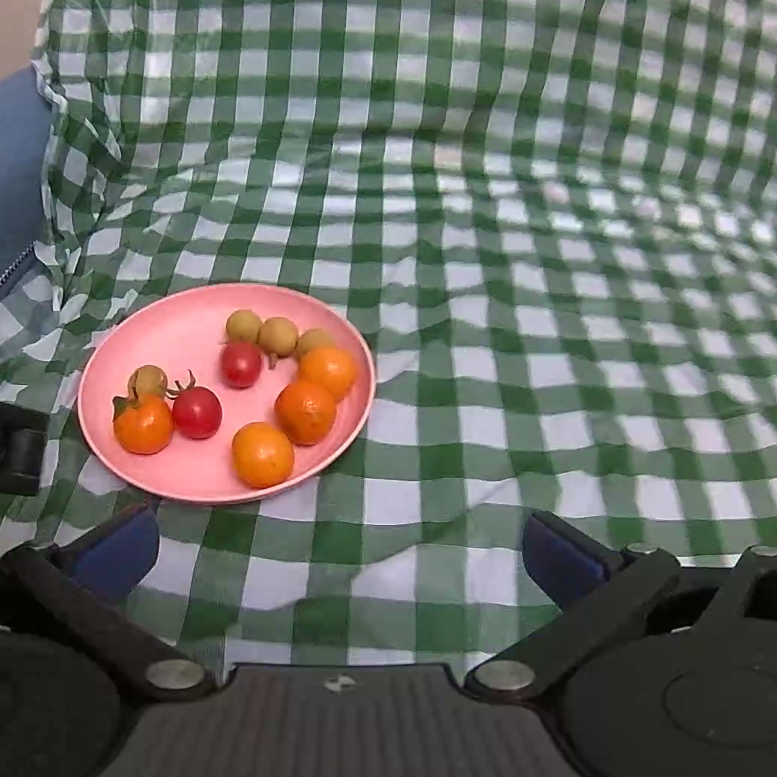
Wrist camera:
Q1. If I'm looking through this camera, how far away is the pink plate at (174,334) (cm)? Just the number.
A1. 41.6

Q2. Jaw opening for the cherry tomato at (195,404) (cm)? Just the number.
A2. 3.2

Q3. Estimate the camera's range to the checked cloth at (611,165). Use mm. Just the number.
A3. 626

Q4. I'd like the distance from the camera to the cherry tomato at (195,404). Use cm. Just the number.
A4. 34.2

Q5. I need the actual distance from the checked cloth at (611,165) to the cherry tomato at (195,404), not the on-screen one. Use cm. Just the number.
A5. 60.0

